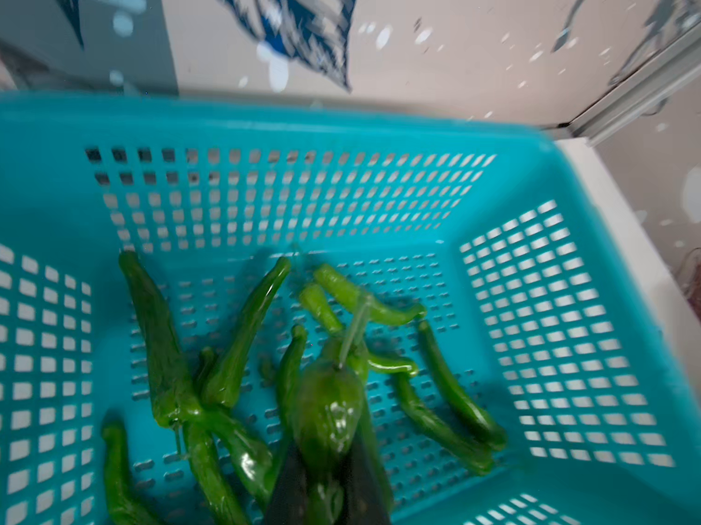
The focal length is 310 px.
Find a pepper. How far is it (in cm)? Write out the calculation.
Location: (225, 378)
Edge pixels: (215, 404), (269, 272)
Size in the image = √((269 − 215)² + (404 − 272)²) = 143 px
Real size ≈ 8.4 cm
Distance = focal length × real size ÷ size in the image = 310 × 8.4 ÷ 143 = 18.2 cm
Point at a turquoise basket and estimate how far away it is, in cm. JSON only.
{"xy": [448, 211], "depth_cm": 25.9}
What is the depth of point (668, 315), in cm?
36.8
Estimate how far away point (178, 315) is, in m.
0.207
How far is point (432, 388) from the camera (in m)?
0.240
